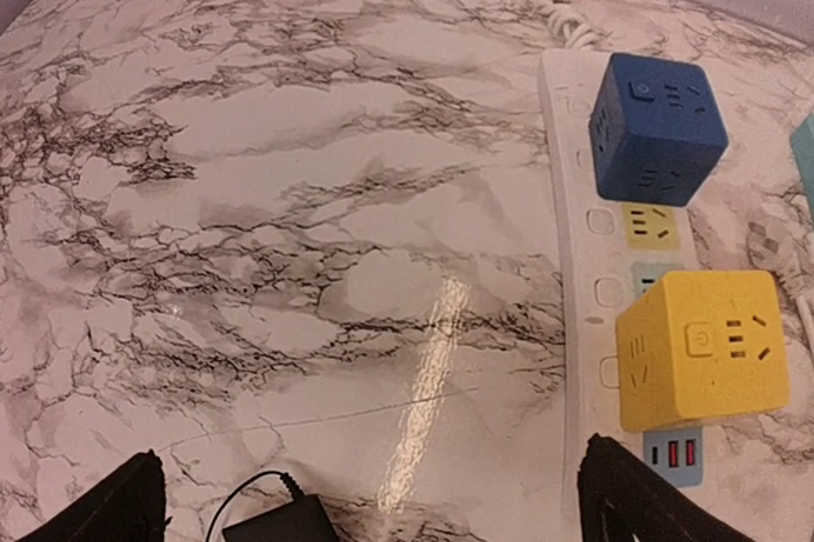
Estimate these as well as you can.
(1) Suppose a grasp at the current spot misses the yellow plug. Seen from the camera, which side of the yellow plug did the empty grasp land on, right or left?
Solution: left
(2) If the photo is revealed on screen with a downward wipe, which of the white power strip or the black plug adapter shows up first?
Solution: the white power strip
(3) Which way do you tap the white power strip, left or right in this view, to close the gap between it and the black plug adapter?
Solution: left
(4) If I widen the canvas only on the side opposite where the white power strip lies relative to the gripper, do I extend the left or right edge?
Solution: left
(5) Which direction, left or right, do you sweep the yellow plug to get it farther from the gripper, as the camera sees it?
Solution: right
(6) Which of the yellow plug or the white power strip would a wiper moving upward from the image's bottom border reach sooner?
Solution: the yellow plug
